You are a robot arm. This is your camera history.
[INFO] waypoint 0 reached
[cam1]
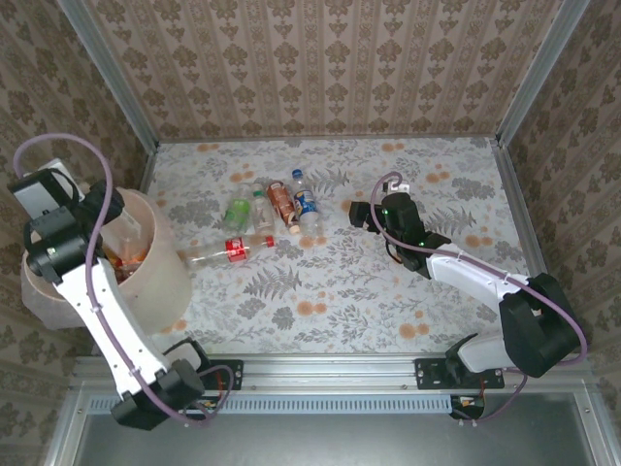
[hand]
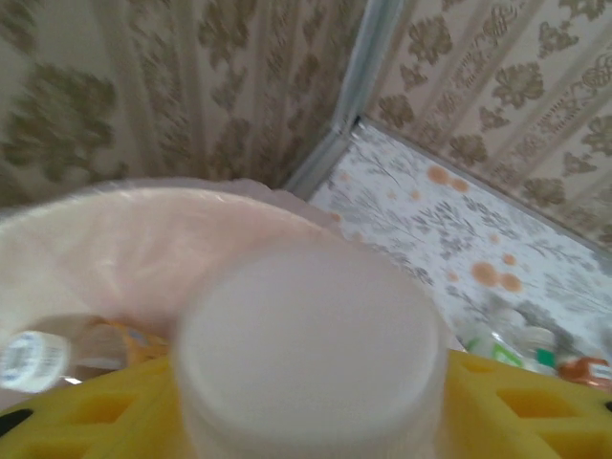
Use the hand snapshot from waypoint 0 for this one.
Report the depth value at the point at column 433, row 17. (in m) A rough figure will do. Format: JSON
{"result_m": 0.52}

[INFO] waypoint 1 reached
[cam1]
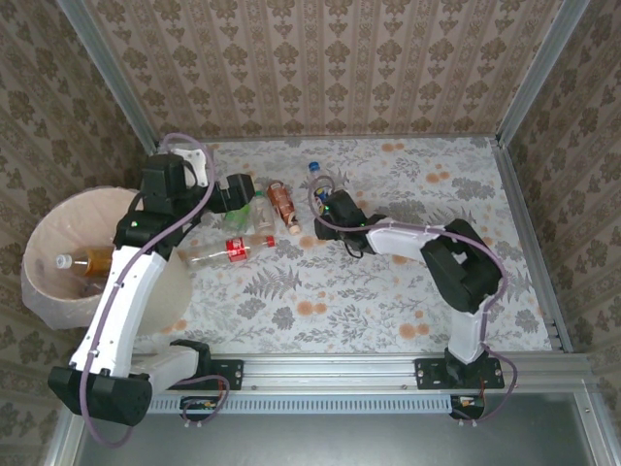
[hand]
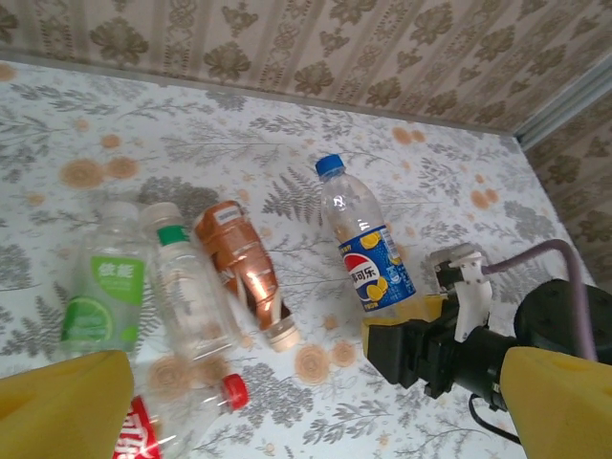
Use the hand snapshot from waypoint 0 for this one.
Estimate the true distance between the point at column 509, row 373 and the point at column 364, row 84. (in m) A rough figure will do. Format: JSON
{"result_m": 0.62}

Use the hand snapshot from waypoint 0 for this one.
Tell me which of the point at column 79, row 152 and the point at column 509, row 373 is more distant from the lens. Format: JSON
{"result": "point at column 79, row 152"}

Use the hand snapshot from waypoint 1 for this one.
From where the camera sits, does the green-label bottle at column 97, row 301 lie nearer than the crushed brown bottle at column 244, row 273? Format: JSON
{"result": true}

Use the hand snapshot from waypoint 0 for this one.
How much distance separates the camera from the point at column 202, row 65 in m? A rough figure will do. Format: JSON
{"result_m": 0.27}

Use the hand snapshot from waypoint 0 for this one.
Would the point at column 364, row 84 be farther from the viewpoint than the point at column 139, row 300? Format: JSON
{"result": true}

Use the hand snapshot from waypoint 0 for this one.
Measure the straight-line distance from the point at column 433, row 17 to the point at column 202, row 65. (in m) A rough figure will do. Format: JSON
{"result_m": 0.39}

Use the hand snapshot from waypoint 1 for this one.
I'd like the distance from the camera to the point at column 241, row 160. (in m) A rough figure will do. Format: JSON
{"result_m": 0.50}

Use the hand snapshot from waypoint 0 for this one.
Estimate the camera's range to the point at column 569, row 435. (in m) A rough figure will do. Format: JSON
{"result_m": 0.06}

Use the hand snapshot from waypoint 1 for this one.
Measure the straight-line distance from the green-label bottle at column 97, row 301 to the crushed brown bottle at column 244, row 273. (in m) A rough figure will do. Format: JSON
{"result_m": 0.13}

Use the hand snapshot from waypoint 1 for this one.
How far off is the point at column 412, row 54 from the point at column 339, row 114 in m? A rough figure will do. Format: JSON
{"result_m": 0.15}

